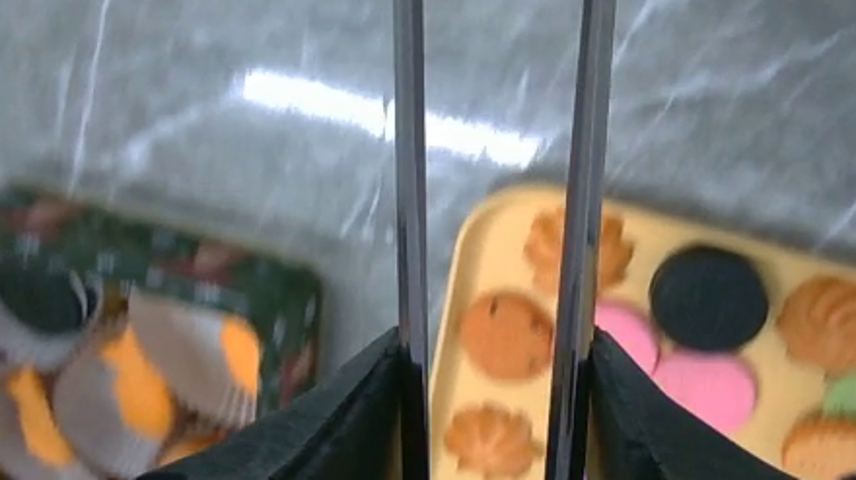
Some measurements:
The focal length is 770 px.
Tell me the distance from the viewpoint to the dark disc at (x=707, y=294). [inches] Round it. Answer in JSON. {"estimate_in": 12}
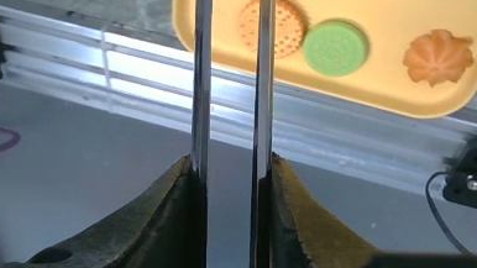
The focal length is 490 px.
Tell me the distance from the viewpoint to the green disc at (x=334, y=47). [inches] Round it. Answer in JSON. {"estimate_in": 14}
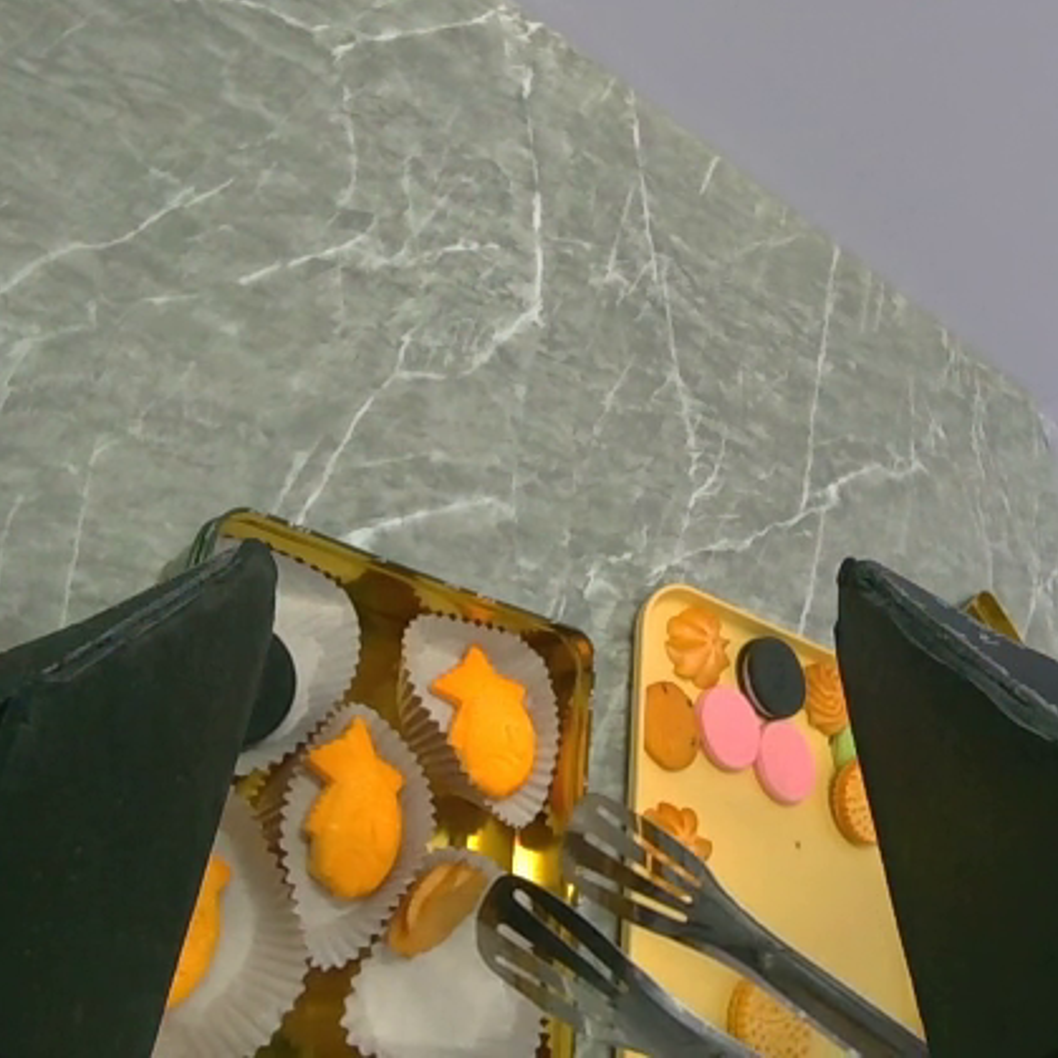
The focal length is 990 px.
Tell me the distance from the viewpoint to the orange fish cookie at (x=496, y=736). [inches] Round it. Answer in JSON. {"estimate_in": 16}
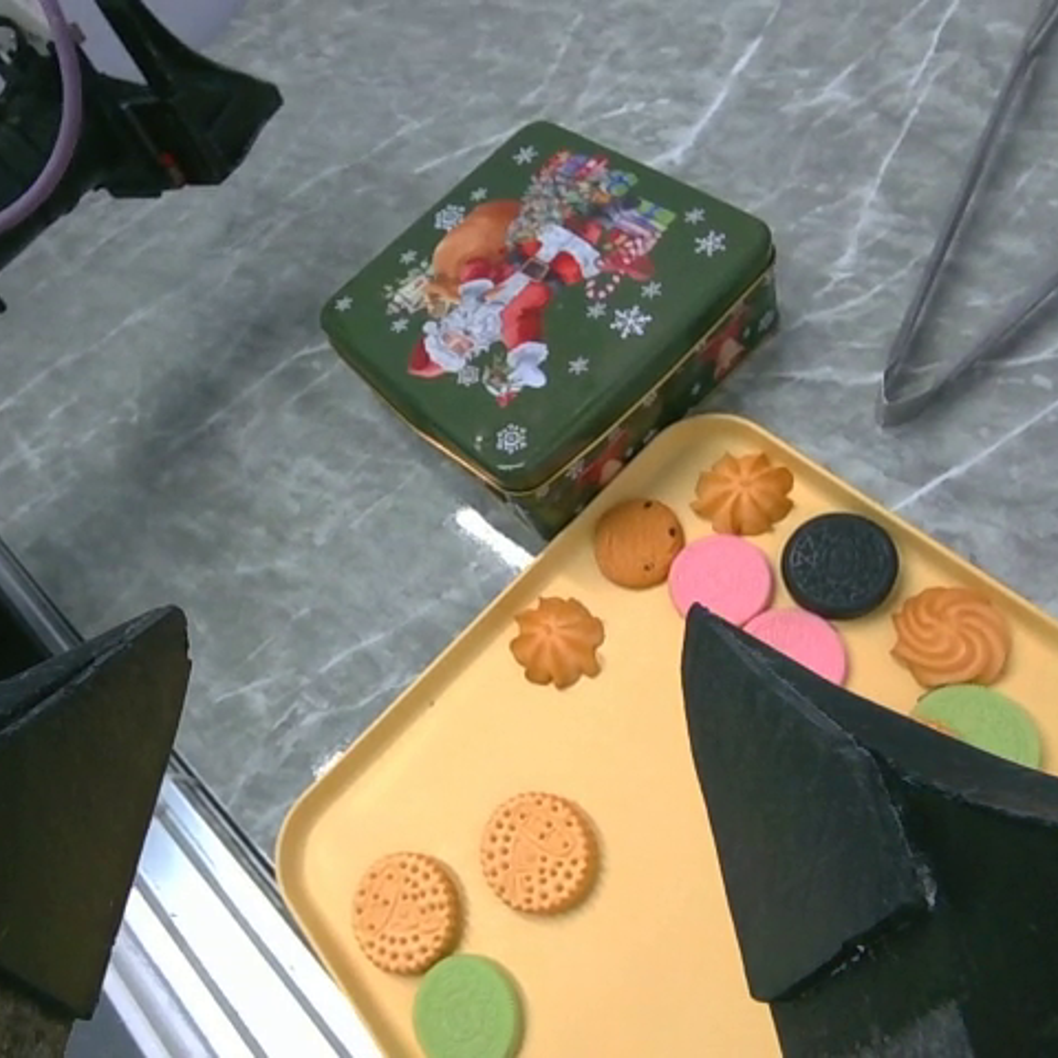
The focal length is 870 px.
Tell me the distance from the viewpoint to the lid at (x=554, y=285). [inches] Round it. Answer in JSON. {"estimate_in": 16}
